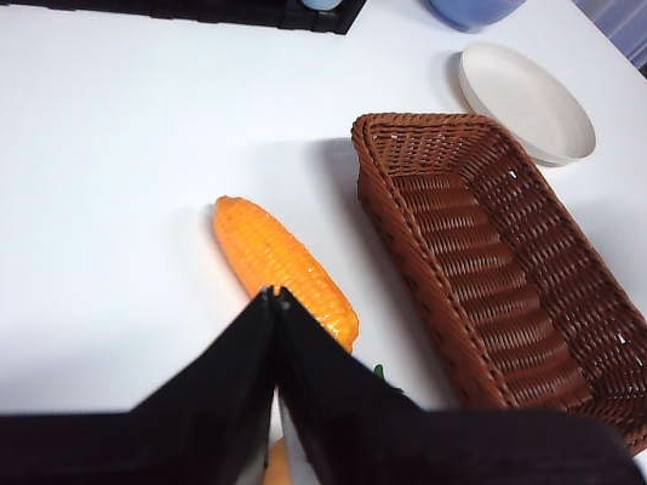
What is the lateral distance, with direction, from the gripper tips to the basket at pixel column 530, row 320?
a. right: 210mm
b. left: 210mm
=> a
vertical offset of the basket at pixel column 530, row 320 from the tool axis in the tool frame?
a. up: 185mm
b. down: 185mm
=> b
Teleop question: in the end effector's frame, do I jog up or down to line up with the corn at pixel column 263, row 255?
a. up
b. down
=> b
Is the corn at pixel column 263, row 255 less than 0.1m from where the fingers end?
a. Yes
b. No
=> b
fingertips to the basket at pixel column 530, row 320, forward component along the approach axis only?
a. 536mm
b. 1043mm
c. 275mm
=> c
